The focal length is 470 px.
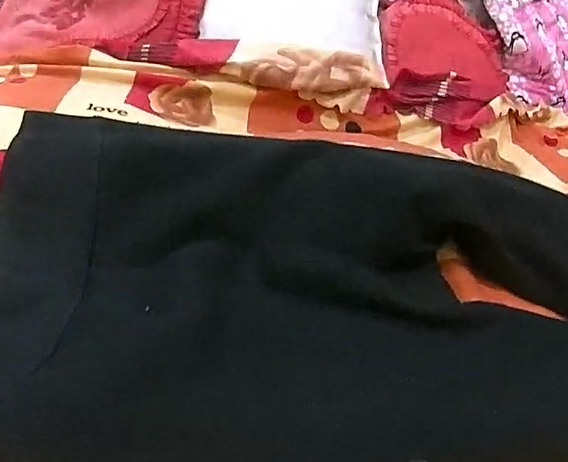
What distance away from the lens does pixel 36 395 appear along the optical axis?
0.154m

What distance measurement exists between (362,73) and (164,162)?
55.0 cm

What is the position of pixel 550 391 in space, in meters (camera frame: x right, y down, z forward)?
(0.152, 0.077, 0.219)

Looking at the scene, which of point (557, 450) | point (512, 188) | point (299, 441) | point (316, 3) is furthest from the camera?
point (316, 3)

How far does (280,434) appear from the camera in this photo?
166 mm

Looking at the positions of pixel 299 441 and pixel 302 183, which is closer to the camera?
pixel 299 441

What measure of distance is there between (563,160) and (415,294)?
662mm

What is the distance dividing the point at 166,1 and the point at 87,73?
19.5 centimetres

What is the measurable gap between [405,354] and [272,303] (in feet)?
0.234

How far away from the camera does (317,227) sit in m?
0.261

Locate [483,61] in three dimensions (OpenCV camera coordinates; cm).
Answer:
(39.6, -34.1, 81.7)

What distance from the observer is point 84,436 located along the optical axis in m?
0.146

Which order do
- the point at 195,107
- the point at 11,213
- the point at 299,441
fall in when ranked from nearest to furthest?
the point at 299,441
the point at 11,213
the point at 195,107

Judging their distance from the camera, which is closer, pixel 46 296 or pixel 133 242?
pixel 46 296

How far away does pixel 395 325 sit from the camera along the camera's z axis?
0.237 m

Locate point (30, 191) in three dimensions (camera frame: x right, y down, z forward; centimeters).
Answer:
(-14.2, -2.7, 24.0)

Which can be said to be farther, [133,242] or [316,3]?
[316,3]

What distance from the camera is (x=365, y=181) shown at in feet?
0.903

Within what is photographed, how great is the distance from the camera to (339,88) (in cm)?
72.4

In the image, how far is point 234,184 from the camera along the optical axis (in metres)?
0.263

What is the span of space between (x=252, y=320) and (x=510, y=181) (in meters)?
0.226

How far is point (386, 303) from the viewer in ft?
0.793

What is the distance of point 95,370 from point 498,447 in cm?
18.0
